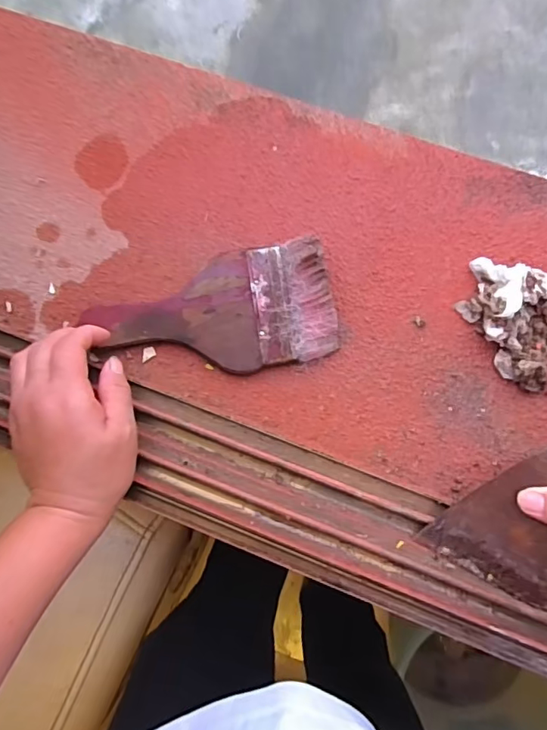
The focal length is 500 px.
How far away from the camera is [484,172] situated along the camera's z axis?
37.6 cm

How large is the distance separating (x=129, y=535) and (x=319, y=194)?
0.509 m

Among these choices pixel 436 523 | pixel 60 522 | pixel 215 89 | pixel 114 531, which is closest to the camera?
pixel 60 522

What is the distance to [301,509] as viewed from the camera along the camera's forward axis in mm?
355

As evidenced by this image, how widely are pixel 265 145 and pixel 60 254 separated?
0.188 m

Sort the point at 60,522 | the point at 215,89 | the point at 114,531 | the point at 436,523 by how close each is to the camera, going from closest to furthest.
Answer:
the point at 60,522 → the point at 436,523 → the point at 215,89 → the point at 114,531

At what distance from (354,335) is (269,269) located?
0.082 m

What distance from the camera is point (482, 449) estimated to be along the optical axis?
1.196ft

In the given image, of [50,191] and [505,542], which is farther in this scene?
[50,191]

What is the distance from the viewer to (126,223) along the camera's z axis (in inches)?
15.67

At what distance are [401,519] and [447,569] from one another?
43 mm

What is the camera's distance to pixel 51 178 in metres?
0.407

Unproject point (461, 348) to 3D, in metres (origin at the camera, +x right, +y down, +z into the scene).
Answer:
(0.140, -0.012, 0.370)

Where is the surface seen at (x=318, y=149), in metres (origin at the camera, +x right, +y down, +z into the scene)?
(0.035, -0.171, 0.390)

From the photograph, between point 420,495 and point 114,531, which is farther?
point 114,531

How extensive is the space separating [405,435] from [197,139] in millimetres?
286

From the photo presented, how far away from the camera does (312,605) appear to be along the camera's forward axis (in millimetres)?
930

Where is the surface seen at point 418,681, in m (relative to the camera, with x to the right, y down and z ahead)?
(0.302, 0.657, 1.039)

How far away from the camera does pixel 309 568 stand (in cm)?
34.8

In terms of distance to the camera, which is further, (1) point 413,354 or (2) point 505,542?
(1) point 413,354

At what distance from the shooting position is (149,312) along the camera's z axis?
1.259 ft

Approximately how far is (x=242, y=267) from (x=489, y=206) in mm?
194

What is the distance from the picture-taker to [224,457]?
37.2cm
